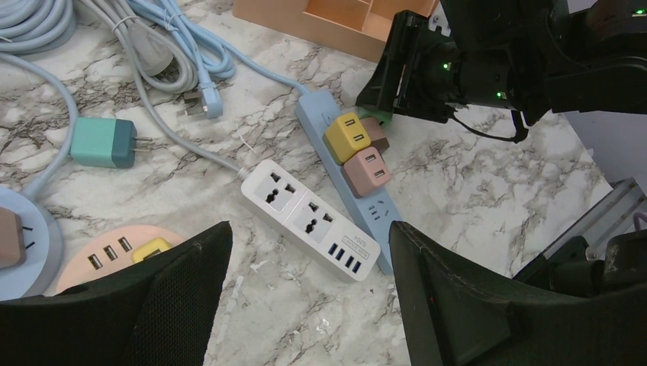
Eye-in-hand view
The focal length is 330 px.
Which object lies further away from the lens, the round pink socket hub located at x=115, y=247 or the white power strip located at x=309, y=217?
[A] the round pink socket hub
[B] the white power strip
B
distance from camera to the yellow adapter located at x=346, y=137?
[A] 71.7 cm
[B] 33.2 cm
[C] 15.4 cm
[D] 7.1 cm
B
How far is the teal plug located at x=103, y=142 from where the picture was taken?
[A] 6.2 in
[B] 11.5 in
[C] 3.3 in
B
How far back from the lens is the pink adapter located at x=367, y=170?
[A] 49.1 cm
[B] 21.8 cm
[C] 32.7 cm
C
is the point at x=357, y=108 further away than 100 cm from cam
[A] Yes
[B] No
B
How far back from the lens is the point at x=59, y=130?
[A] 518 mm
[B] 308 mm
B
